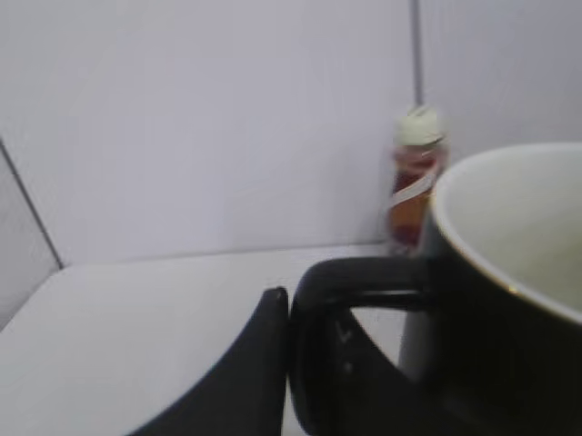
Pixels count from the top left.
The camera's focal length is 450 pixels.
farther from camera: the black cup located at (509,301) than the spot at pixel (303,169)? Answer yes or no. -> No
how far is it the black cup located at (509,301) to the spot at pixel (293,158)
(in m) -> Approximately 0.353 meters.
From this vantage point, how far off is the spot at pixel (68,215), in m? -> 0.469 meters.
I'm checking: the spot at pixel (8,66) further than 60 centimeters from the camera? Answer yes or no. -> No
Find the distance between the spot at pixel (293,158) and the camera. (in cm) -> Roughly 42.0 centimeters.
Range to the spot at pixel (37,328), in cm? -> 40.5 centimeters or so.
